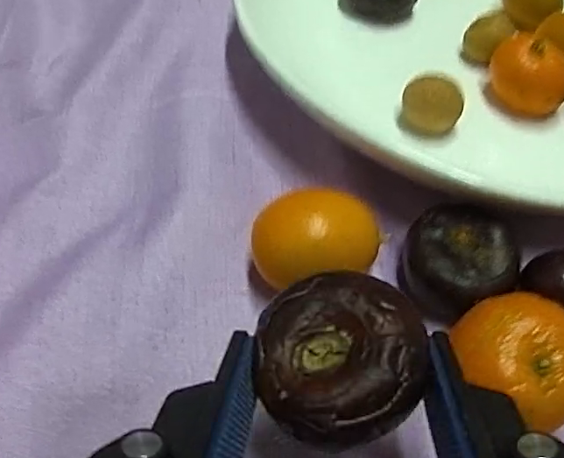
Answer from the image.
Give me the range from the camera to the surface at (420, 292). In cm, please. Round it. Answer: 17
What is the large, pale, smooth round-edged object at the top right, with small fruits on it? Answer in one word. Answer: Plate
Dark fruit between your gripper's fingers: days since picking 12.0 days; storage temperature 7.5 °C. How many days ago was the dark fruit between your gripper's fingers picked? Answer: 12.0 days ago
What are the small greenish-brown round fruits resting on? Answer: On the white plate
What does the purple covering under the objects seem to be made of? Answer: It seems to be made of woven fabric.
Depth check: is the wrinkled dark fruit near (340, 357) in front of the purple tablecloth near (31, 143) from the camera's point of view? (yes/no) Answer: yes
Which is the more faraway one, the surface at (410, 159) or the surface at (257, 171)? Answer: surface at (257, 171)
